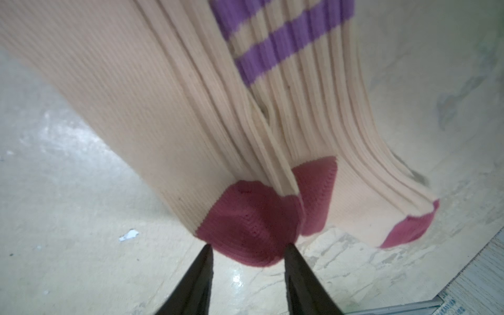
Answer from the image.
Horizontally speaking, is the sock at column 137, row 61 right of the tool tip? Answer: No
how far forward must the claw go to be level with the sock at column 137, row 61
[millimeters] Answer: 16
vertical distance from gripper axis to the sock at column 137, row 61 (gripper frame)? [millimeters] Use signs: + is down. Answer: -88
